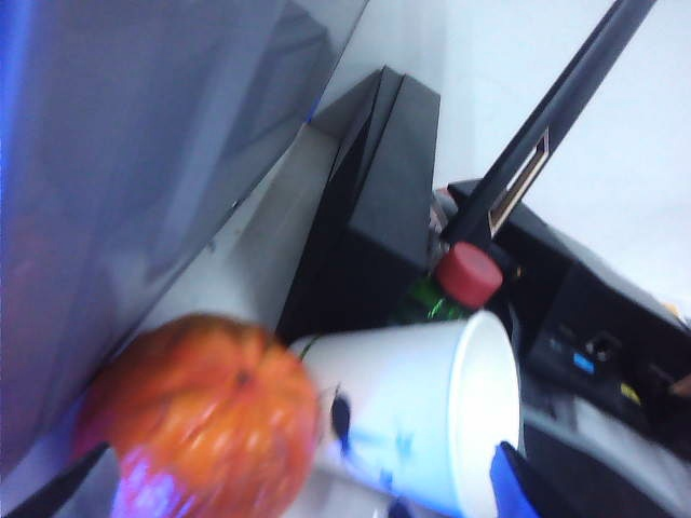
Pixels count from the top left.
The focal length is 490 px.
With zero at the image's left edge, would a horizontal ruler reading at the white paper cup at pixel (421,410) exceed one at the orange at pixel (206,414)?
Answer: yes
To pan the camera from the red-capped bottle at pixel (470,273) toward the orange at pixel (206,414), which way should it turn, right or left?
Answer: left
In a depth map where nearer surfaces are rendered brighter, which of the orange at pixel (206,414) or the red-capped bottle at pixel (470,273) would appear brighter?
Answer: the orange
If depth keying removed only the more distant of the orange at pixel (206,414) and the red-capped bottle at pixel (470,273), would the red-capped bottle at pixel (470,273) disappear from the picture?
Answer: yes
Measured horizontally, which side edge of the photo is a longer distance from the red-capped bottle at pixel (470,273): right or left?
Answer: left
